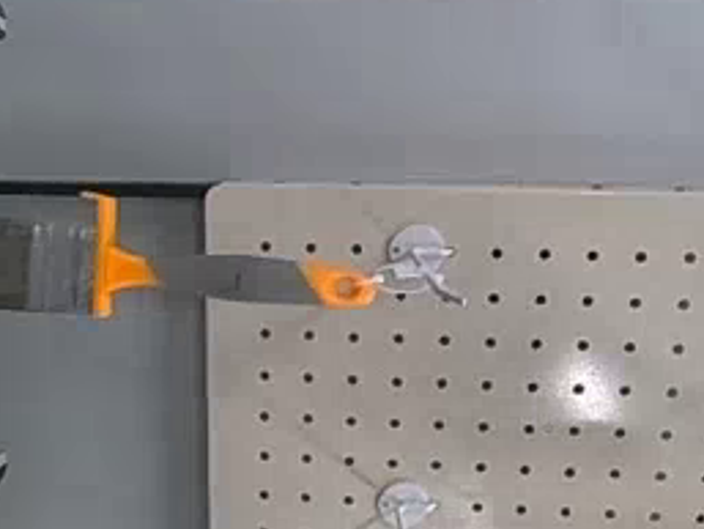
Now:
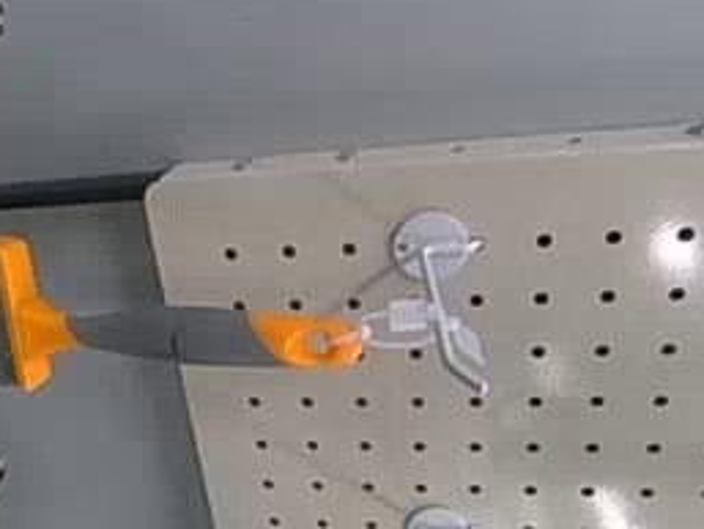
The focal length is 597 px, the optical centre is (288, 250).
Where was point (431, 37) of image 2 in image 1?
[425, 107]
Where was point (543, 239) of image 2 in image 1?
[496, 252]
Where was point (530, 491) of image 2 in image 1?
[479, 469]
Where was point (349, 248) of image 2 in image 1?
[356, 248]
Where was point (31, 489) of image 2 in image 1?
[31, 472]
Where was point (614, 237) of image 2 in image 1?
[545, 254]
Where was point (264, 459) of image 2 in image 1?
[264, 431]
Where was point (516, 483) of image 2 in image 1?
[469, 461]
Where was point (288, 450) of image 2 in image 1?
[286, 423]
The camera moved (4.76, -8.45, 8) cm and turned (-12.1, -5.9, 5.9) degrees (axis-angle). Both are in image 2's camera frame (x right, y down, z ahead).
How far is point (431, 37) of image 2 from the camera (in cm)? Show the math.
In image 1: (425, 107)
Lens distortion: small
Without the rotation = (425, 107) rotated by (12.1, 5.9, -5.9) degrees = (482, -61)
Disparity in y = -61 - 37 = -98 px
Pixels from centre = -61 - 250 = -311 px
Depth = (focal length · move down - pixels from centre · move ahead) / disparity = (597 · (-8.45) - (-311) · 8) / (-98) = (-5044.65 - (-2488)) / (-98) = -2556.65 / (-98) = 26.1 cm
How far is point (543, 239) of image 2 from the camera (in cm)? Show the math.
In image 1: (496, 252)
Lens distortion: small
Without the rotation = (496, 252) rotated by (12.1, 5.9, -5.9) degrees = (567, 95)
Disparity in y = 95 - 239 = -144 px
Pixels from centre = 95 - 250 = -155 px
Depth = (focal length · move down - pixels from centre · move ahead) / disparity = (597 · (-8.45) - (-155) · 8) / (-144) = (-5044.65 - (-1240)) / (-144) = -3804.65 / (-144) = 26.4 cm
